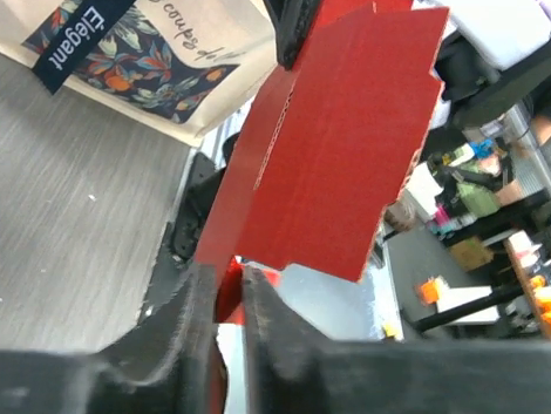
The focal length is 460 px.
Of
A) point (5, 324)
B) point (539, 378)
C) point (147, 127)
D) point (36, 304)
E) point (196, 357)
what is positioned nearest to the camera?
point (539, 378)

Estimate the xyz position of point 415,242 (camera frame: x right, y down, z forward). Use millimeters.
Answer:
(1317, 334, 4473)

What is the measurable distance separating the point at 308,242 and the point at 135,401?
8.3 cm

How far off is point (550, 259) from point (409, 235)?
4.694ft

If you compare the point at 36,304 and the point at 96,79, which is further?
the point at 96,79

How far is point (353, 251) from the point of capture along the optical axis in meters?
0.111

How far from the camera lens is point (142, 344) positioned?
7.6 cm

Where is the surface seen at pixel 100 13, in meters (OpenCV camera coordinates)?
(-0.173, -0.191, 0.442)

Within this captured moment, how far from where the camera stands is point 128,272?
47.8 cm

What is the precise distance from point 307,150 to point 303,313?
61.0cm

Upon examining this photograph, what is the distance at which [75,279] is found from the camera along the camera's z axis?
1.387ft

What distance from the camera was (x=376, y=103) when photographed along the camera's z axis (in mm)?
120

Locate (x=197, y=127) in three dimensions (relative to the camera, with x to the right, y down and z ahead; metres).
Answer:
(-0.114, -0.115, 0.663)

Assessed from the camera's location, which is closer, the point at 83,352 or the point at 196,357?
the point at 196,357

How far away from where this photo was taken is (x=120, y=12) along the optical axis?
44.0cm

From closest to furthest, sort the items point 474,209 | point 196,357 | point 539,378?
point 539,378
point 196,357
point 474,209

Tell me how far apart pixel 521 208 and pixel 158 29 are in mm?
5403

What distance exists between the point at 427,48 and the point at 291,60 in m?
0.064

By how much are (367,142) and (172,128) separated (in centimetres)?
56.7

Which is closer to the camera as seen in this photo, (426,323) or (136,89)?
(136,89)

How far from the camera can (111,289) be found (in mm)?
451

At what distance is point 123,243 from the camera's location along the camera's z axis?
1.611ft

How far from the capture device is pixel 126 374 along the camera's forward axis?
34 millimetres
